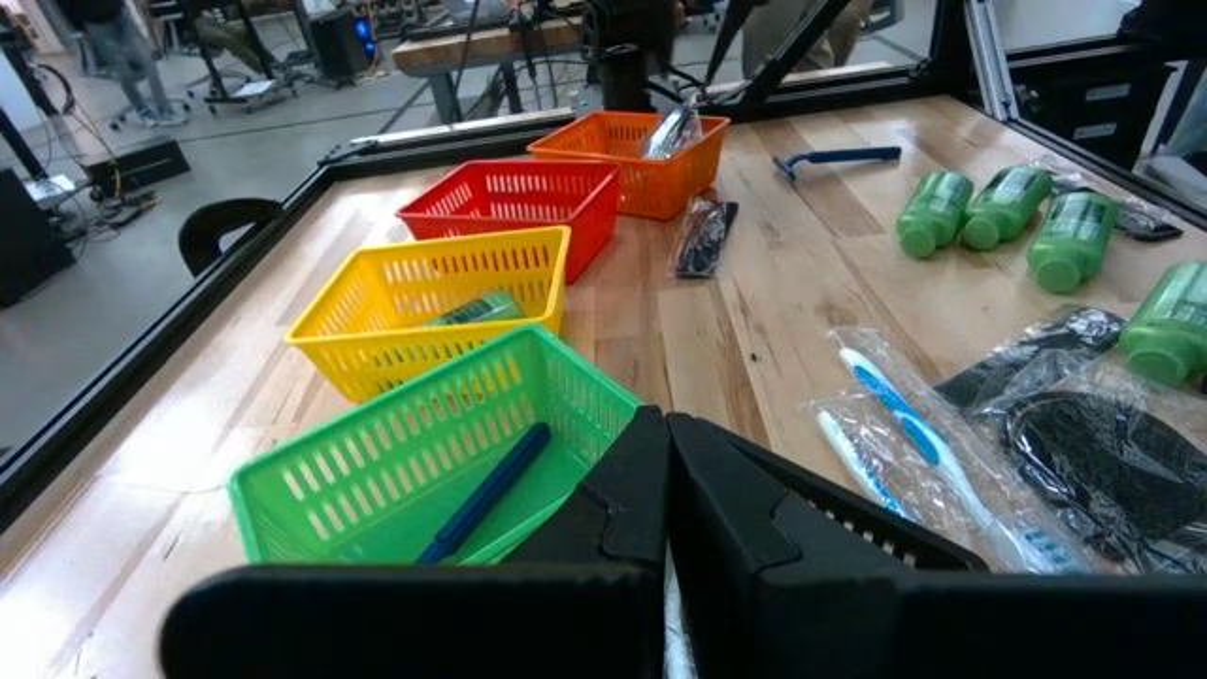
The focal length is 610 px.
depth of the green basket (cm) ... 31.3
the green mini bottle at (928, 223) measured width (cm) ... 3.9
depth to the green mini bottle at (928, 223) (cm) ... 44.8
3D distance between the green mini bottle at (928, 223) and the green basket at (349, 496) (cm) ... 42.8
